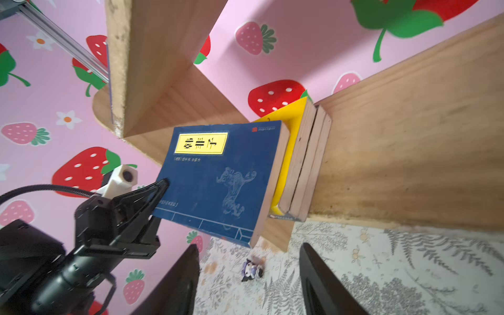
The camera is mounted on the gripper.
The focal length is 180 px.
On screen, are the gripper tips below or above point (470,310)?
above
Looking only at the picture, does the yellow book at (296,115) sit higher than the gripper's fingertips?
yes
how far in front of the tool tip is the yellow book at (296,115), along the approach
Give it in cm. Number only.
15.7
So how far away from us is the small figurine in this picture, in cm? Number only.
43.8
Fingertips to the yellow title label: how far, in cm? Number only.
19.6
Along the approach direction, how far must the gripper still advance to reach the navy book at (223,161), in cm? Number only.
12.8
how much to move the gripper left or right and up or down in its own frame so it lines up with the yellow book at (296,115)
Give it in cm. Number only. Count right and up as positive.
[6.2, 2.8]
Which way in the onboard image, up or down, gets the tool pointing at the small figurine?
down
